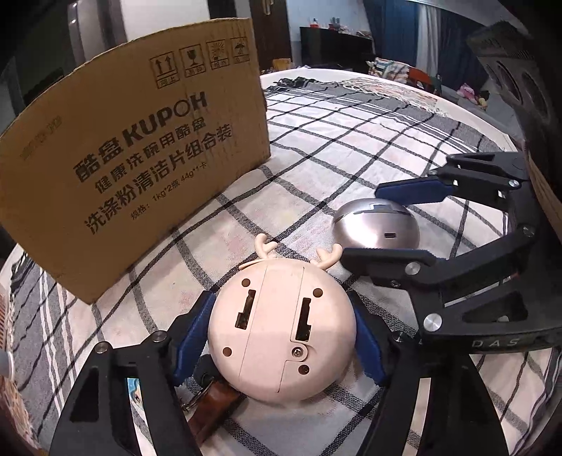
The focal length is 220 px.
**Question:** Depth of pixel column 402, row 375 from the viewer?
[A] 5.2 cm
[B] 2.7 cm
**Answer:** A

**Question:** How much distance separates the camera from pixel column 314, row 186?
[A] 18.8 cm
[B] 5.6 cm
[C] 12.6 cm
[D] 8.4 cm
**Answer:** A

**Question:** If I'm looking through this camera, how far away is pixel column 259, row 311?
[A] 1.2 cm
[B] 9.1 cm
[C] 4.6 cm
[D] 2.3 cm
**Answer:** B

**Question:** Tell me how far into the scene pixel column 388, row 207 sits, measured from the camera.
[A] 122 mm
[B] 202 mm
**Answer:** A

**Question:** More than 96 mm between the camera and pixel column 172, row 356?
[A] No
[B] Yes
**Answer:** A

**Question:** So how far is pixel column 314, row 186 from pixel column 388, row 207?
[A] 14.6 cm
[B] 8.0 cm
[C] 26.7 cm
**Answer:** B

